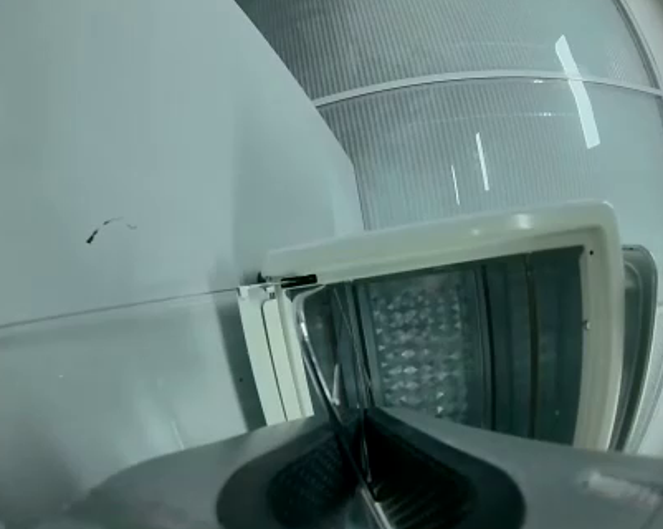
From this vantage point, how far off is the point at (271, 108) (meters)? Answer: Close to 0.271 meters.
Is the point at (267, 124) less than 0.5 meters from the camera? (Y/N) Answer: Y
